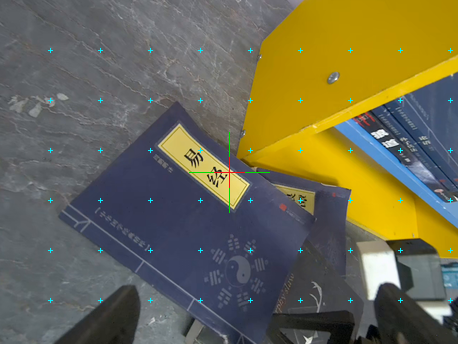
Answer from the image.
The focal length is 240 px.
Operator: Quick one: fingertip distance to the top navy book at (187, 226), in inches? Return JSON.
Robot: {"estimate_in": 5.2}
